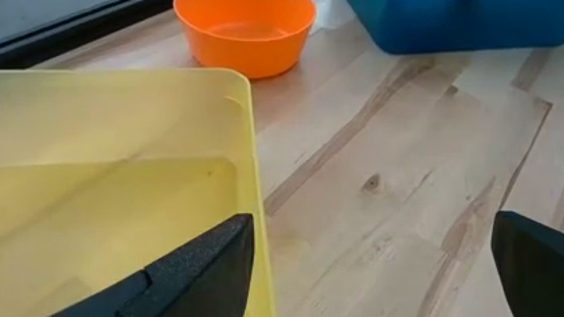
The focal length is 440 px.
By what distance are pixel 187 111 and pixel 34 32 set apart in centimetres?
18.1

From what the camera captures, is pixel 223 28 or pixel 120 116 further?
pixel 223 28

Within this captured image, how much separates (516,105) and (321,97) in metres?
0.18

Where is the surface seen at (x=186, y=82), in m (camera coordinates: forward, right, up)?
(0.275, -0.057, 0.046)

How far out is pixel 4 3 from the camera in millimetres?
2045

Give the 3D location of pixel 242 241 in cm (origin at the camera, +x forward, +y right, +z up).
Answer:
(9.6, -0.8, -1.7)

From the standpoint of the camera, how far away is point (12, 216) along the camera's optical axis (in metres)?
0.28

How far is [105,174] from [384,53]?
0.887 ft

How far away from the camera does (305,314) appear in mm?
238

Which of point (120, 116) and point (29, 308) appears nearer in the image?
point (29, 308)

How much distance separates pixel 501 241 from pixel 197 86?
216 mm

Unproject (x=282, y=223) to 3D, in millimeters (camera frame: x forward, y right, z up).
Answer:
(280, 1, -41)

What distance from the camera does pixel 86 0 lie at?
6.948 ft

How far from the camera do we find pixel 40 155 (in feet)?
0.97

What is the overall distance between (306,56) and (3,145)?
243 mm

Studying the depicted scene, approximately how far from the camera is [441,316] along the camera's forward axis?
0.24 m

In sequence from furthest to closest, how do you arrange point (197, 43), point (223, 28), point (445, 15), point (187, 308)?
1. point (223, 28)
2. point (445, 15)
3. point (197, 43)
4. point (187, 308)

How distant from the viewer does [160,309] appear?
0.06 meters

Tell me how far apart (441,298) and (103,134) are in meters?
0.23

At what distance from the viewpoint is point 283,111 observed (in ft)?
1.17

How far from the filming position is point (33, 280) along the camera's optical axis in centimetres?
24.8

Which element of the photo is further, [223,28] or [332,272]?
[223,28]

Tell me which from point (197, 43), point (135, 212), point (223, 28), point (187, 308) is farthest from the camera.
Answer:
point (223, 28)
